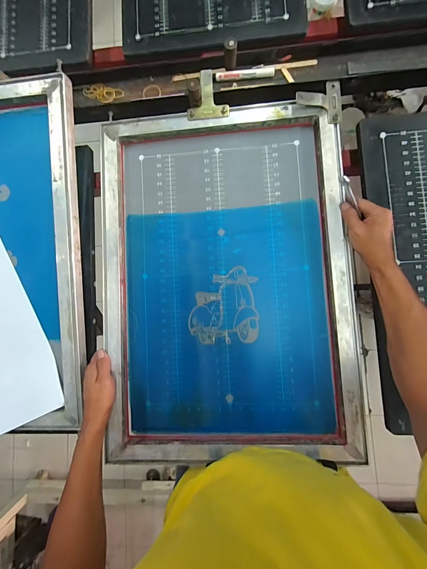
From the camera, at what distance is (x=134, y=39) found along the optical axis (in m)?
0.538

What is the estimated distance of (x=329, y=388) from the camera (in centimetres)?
50.4

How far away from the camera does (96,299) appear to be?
0.550m

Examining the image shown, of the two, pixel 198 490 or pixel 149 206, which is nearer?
pixel 198 490

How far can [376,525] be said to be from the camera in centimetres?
23.3

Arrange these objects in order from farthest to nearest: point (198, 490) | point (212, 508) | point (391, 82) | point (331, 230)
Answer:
point (391, 82) > point (331, 230) > point (198, 490) > point (212, 508)

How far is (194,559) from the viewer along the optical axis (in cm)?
24.7

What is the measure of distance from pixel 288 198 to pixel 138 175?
12.38 inches

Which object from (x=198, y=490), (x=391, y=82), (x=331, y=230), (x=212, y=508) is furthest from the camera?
(x=391, y=82)

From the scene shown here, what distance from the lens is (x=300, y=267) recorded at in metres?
0.510

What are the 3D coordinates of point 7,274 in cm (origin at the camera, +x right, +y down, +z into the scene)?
(-41.6, -2.3, 50.6)

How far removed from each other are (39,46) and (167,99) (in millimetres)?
335

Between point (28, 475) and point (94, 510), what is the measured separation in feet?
5.060

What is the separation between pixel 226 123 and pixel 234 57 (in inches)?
5.13

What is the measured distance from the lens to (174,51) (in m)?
0.547

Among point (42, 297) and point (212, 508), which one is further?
point (42, 297)

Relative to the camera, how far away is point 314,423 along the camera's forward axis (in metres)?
0.506

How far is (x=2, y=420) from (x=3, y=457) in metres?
1.468

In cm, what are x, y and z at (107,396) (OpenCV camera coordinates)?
(-18.7, 19.3, 45.7)

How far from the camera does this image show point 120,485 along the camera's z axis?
1.433m

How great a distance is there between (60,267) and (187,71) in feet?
1.594

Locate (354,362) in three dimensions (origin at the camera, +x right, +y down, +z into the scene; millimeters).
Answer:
(247, 135, 477)
